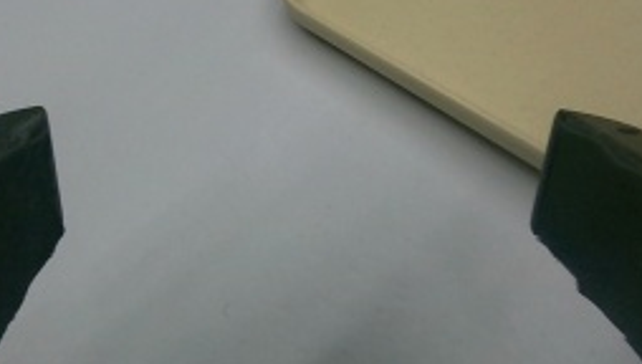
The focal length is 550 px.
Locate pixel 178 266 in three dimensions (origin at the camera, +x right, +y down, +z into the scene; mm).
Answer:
(-41, 24, 155)

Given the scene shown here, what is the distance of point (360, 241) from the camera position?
0.15 m

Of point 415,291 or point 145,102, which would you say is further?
point 145,102

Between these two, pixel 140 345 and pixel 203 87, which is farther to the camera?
pixel 203 87

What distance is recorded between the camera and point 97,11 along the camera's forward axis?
0.23 metres

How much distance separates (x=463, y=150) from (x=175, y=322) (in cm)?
9.6

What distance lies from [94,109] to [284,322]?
111 millimetres

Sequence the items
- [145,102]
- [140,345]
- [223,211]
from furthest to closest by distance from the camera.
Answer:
[145,102]
[223,211]
[140,345]

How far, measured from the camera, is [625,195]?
0.08m

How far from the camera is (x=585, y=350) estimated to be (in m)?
0.13

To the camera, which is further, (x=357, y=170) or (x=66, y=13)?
(x=66, y=13)

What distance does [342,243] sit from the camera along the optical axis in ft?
0.51

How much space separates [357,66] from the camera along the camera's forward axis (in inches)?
7.61

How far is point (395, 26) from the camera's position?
0.651ft

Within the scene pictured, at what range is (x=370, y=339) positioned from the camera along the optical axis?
0.454 feet

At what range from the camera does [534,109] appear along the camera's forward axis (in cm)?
17.1

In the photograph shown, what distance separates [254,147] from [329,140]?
0.081ft

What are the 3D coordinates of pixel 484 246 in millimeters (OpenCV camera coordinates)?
(42, 17, 150)

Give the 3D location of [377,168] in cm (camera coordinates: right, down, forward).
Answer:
(1.7, -0.4, 16.8)

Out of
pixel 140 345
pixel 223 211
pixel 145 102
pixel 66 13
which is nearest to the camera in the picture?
pixel 140 345

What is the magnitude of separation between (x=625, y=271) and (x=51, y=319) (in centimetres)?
13.8

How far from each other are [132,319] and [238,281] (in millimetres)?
31
